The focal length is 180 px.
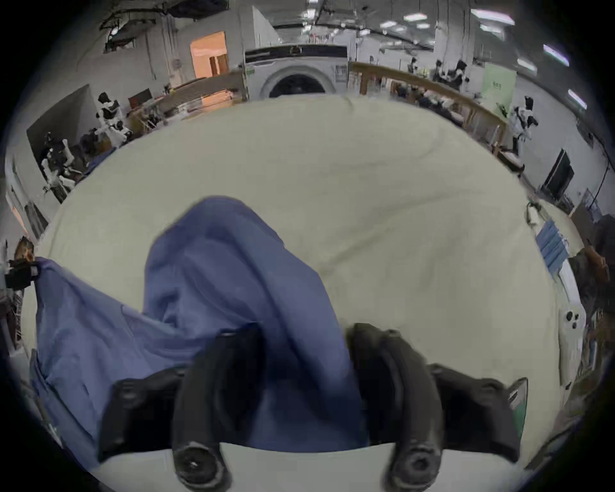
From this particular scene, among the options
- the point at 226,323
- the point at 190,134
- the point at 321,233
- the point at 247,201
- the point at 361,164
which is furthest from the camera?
the point at 190,134

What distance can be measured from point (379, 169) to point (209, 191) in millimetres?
208

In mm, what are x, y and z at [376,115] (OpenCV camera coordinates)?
(173, -329, 360)

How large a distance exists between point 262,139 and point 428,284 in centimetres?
30.6

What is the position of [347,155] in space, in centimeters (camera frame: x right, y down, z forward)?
(5.4, -12.3, 22.3)

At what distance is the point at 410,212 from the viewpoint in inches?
6.44

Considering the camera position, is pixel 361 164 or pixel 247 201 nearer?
pixel 247 201

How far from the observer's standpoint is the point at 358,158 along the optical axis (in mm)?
219

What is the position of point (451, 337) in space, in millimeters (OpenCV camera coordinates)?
(108, 68, 97)

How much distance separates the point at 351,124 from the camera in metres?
0.302

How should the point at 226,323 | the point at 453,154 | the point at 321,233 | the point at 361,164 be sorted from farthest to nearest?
the point at 453,154 → the point at 361,164 → the point at 321,233 → the point at 226,323

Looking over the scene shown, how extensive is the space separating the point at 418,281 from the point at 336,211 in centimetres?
9.3

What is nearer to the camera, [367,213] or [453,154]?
[367,213]

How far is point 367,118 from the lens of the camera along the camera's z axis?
1.107 ft

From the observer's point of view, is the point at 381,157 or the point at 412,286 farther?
the point at 381,157

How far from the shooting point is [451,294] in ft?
0.378

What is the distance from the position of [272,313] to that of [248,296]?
1.7cm

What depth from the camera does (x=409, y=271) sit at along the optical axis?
12.8 cm

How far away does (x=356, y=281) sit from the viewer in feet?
0.411

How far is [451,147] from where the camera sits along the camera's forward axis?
0.945ft

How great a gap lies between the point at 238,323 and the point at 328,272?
70 mm

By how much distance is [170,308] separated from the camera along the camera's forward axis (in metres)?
0.101
